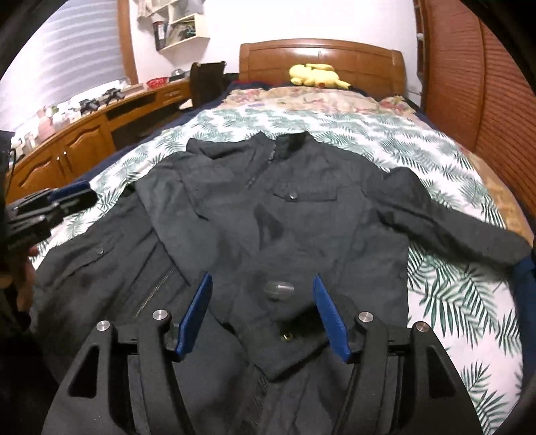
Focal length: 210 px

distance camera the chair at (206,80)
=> 1168 mm
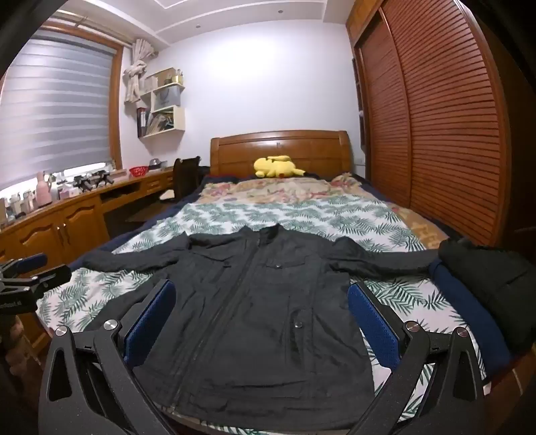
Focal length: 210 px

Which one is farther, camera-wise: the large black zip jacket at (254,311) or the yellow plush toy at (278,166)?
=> the yellow plush toy
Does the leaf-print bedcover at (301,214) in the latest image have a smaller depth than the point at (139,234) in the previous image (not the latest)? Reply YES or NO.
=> NO
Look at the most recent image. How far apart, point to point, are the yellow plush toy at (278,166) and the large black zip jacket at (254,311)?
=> 1604 mm
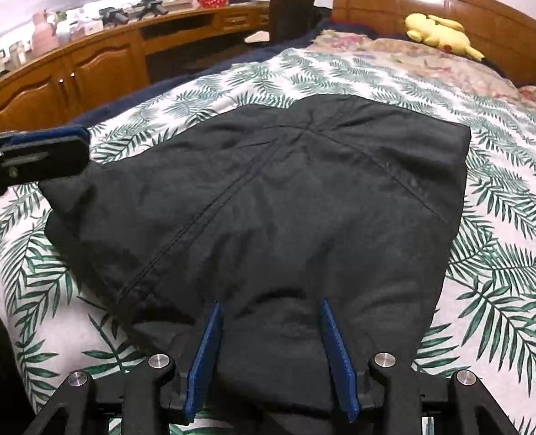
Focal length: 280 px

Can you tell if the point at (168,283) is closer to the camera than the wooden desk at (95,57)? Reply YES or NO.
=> YES
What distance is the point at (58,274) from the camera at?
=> 192 mm
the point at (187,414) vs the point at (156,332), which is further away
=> the point at (156,332)
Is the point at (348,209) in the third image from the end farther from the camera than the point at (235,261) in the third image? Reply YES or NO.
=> YES
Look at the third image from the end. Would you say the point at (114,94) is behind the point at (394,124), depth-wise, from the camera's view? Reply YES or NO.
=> YES
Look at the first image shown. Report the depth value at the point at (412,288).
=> 193 mm
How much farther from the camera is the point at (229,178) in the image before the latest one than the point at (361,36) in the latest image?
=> 673 mm
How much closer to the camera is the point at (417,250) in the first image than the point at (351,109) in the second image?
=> 1579 mm
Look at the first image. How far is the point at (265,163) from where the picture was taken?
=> 440 mm
